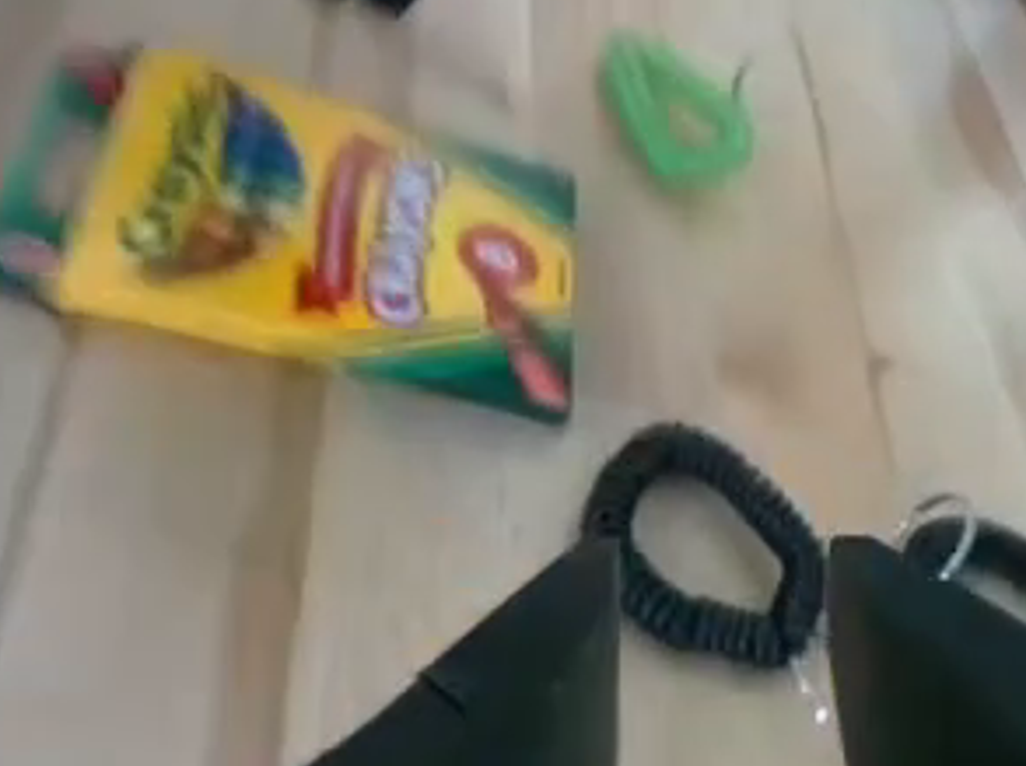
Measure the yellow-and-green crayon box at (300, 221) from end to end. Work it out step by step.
Real size ≈ 9.7 cm
Opposite edges: (94, 174), (572, 284)
Size in pixels = √((572 - 94)² + (284 - 174)²) = 490 px
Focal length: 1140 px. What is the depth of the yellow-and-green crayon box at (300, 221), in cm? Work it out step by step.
Distance = focal length × real size / size in pixels = 1140 × 9.7 / 490 = 22.6 cm
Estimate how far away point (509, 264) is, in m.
0.243
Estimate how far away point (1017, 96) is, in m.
0.417
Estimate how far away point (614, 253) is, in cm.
27.5
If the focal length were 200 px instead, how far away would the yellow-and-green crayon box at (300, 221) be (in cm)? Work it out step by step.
Distance = focal length × real size / size in pixels = 200 × 9.7 / 490 = 4.0 cm
